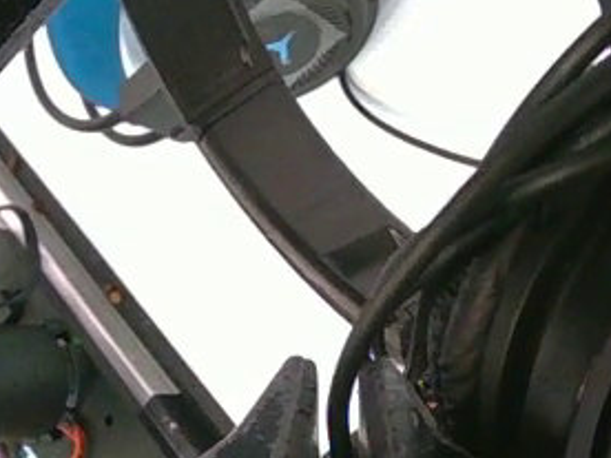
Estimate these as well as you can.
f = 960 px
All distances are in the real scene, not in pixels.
A straight line from the spot at pixel (74,262) to the spot at pixel (32,142) would be 7.8 cm long.
From the viewpoint of this photo, the spot at pixel (116,198) is 52.7 cm away.
Between the spot at pixel (581,5) and the spot at pixel (116,198), the distance is 26.6 cm.
The camera's distance to the spot at pixel (107,372) comes out to 50.7 cm.
